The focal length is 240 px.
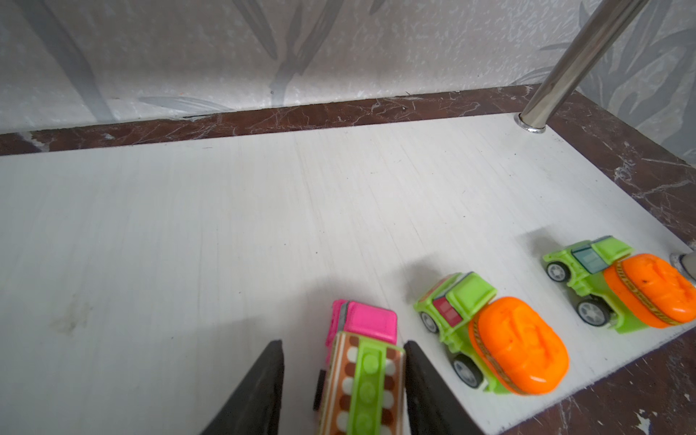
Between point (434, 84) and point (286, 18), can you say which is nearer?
point (286, 18)

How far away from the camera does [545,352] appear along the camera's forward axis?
0.284 ft

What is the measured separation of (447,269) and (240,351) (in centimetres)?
11.3

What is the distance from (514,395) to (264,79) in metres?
0.379

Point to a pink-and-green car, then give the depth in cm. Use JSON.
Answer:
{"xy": [371, 323], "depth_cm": 9.1}

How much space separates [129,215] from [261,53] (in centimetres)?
25.5

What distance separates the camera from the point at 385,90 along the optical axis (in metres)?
0.400

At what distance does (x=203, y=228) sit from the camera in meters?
0.137

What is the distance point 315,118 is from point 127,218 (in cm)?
23.4

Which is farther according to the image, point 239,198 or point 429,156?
point 429,156

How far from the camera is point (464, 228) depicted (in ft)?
0.529

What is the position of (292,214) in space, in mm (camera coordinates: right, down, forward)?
(-33, -1, 150)

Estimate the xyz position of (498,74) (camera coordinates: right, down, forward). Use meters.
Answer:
(0.295, -0.257, 0.473)

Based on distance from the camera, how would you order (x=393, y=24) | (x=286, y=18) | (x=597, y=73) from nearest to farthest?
(x=286, y=18)
(x=393, y=24)
(x=597, y=73)

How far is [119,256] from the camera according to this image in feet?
0.402

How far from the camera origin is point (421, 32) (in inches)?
14.14

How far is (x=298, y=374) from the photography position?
10.4cm

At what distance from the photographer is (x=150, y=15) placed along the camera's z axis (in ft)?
0.812
